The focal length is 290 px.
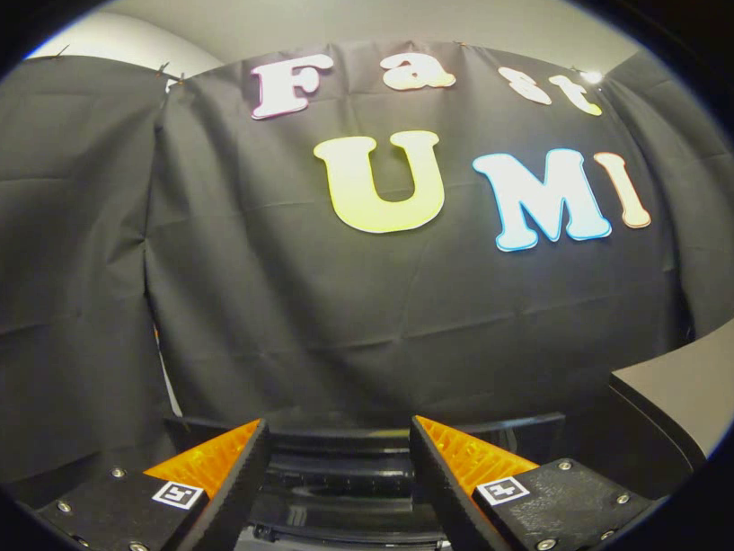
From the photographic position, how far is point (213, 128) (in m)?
0.675

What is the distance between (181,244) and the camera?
23.42 inches

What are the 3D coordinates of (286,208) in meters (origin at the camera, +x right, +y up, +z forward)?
(-0.188, 0.184, 0.665)

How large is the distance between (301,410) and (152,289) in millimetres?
488

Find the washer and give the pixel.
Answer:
[345,540]

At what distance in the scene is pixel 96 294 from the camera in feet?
1.415

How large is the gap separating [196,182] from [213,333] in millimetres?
441

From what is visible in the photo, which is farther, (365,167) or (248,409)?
(365,167)

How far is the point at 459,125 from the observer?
70.9 cm

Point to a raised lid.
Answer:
(346, 483)

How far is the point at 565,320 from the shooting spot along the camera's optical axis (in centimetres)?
62.9

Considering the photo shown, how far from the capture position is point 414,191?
700 mm

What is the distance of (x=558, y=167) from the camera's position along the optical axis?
64.3cm

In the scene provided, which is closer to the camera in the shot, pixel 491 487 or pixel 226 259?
pixel 491 487

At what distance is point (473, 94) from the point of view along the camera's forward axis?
706 millimetres

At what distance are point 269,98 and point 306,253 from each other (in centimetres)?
59.7

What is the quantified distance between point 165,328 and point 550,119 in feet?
4.156

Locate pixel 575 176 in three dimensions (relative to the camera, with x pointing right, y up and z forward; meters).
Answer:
(0.593, 0.335, 0.632)

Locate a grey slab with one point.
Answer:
(696, 386)
